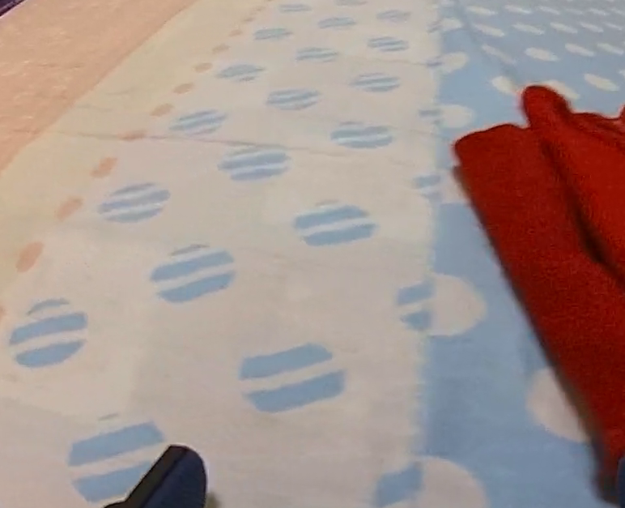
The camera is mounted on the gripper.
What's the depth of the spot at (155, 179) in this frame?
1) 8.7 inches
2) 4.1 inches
1)
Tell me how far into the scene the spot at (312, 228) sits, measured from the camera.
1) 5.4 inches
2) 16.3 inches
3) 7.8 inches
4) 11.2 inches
3)
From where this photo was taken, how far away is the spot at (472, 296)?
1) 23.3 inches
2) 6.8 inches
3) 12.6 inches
2)
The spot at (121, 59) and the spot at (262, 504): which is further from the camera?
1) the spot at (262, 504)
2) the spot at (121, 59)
2)
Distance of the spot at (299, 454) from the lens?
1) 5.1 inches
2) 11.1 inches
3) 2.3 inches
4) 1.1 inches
1)
